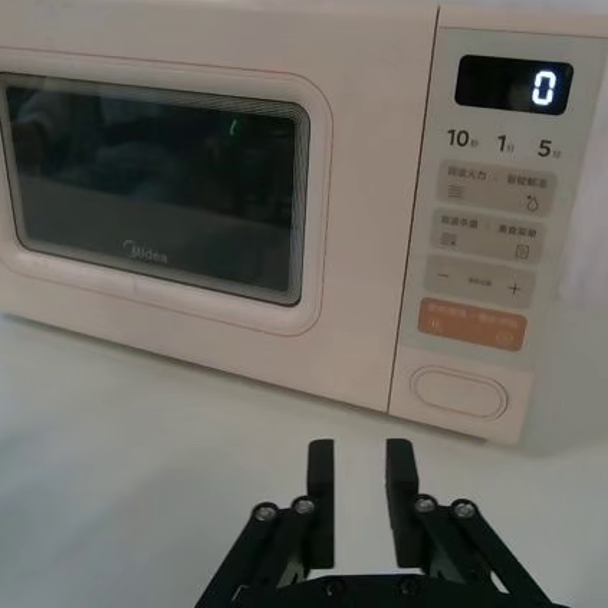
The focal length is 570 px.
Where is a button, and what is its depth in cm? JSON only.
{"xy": [472, 395], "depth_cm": 33.4}
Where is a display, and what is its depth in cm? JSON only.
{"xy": [532, 86], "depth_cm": 26.7}
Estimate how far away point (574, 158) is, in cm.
27.3
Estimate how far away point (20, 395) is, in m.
0.37
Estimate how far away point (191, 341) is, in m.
0.39
